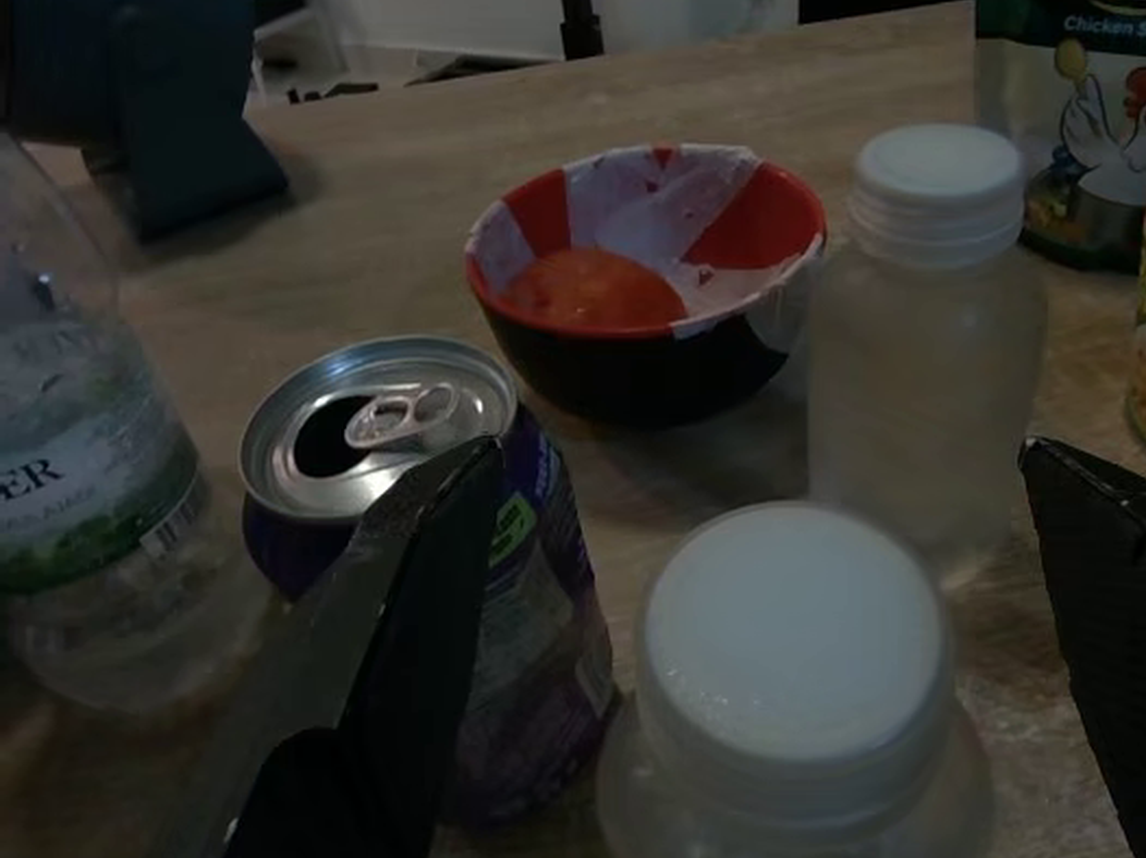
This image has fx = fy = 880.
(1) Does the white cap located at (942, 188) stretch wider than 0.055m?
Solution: No
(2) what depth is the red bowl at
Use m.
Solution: 0.350m
